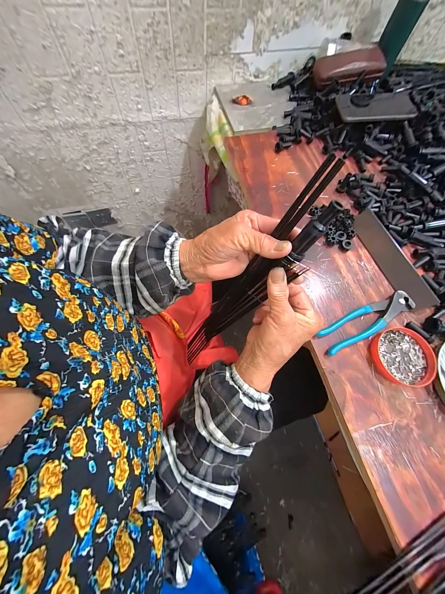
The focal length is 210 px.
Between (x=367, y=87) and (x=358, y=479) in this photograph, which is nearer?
(x=367, y=87)

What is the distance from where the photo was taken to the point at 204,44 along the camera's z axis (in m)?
0.508

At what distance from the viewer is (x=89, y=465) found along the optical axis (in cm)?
15.4

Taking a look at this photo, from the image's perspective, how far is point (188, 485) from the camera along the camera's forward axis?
0.227m

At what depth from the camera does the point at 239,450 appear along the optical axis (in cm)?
24.6

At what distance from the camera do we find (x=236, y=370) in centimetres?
26.0

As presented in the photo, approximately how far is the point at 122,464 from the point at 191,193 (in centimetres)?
91.3

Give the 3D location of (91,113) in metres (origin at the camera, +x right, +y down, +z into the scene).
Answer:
(-0.349, -0.487, 0.566)

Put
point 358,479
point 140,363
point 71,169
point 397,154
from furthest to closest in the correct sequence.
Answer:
point 358,479
point 71,169
point 397,154
point 140,363

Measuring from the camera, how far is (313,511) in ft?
2.750

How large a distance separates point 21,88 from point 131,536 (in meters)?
0.841

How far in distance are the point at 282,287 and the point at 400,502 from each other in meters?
0.292

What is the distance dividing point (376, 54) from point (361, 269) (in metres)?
0.534

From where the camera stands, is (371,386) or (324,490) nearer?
(371,386)

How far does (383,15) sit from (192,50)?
49.4 centimetres

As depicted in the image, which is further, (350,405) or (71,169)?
(71,169)

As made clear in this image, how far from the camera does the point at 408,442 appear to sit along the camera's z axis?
275 mm

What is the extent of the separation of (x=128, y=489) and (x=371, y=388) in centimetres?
31.0

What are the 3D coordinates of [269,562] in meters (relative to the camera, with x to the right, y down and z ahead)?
(0.177, 0.990, 0.794)

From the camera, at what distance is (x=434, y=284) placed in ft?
1.144

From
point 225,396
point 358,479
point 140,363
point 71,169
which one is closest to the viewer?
point 225,396

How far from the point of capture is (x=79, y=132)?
1.962 feet

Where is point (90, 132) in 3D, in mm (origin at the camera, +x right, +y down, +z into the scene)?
(-375, -466, 604)
